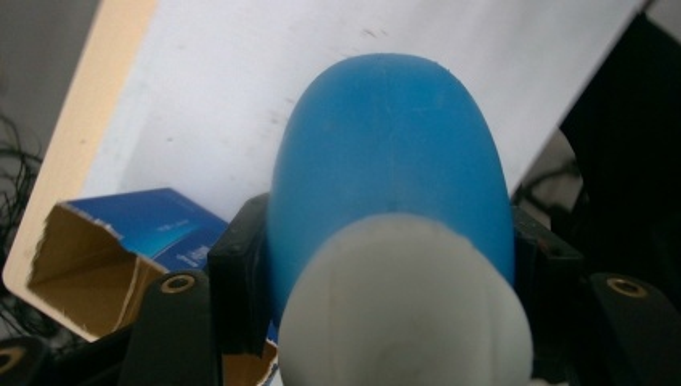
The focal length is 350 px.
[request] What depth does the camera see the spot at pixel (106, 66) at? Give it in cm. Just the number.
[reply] 46.7
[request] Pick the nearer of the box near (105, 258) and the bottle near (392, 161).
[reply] bottle
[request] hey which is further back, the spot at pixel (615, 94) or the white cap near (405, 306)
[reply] spot at pixel (615, 94)
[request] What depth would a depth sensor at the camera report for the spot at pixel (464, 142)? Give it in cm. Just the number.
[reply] 7.5
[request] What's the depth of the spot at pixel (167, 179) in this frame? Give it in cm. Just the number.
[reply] 47.7
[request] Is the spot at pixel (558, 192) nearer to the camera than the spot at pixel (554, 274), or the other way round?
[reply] spot at pixel (554, 274)
